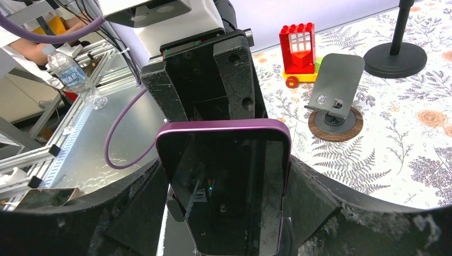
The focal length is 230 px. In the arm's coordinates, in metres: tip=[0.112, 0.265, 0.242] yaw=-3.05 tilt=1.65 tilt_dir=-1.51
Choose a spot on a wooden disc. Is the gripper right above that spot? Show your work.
Wooden disc: pixel (328, 137)
Going straight down, the gripper lands: below the picture
Offset right in the picture: about 0.114 m
Offset up in the picture: about 0.188 m
Picture right, in the arm's axes = (cos(yaw), sin(yaw)) = (cos(-3.05), sin(-3.05)) = (-0.996, -0.091)
Picture up, in the arm's axes = (-sin(yaw), cos(yaw)) = (0.091, -0.996)
Move = offset right * picture right + offset up * picture up = 0.114 * (-0.996, -0.091) + 0.188 * (0.091, -0.996) = (-0.096, -0.198) m
Goal = tip + move = (0.112, 0.265) + (-0.096, -0.198) = (0.016, 0.067) m
Length of the move = sqrt((-0.096)^2 + (-0.198)^2) = 0.220 m
Lined up (within 0.02 m)? 0.220 >= 0.02, so no
